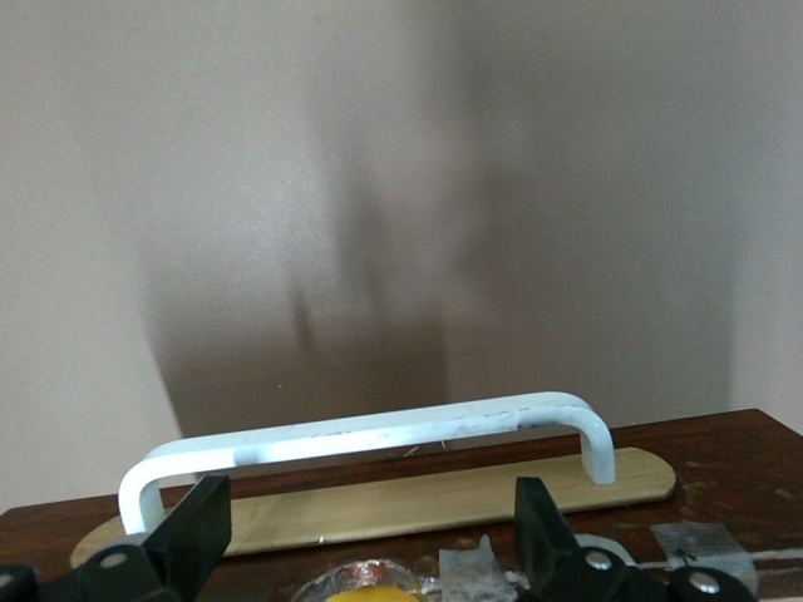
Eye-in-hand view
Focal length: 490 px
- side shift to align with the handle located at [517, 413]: right 4.7 centimetres
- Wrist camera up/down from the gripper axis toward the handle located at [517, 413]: up
